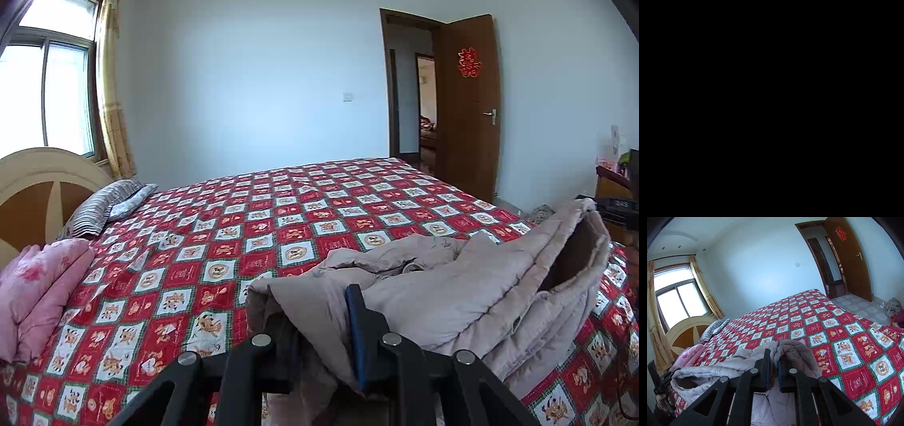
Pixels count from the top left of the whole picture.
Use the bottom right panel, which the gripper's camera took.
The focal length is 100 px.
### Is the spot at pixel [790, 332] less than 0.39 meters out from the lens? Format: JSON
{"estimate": false}

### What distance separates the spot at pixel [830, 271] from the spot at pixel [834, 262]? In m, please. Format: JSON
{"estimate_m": 0.49}

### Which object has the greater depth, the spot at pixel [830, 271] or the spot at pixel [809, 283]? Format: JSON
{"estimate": "spot at pixel [830, 271]"}

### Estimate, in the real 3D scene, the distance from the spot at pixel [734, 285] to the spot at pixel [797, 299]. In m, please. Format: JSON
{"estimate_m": 1.88}

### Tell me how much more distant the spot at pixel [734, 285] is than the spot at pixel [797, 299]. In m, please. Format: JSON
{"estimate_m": 1.15}

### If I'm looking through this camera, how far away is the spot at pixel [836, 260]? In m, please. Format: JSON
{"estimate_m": 2.71}

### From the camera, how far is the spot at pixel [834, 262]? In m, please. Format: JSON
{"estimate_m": 2.79}

